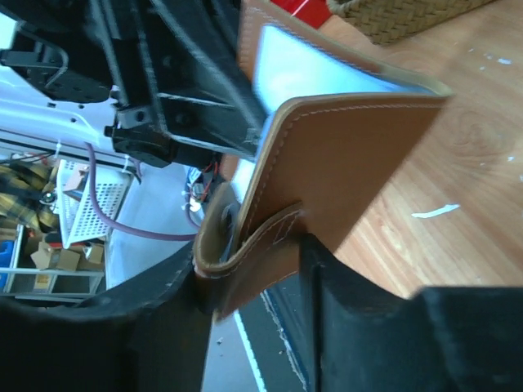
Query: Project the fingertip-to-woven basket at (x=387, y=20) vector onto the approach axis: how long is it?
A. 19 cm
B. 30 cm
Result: A. 19 cm
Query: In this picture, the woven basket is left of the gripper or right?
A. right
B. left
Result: A. right
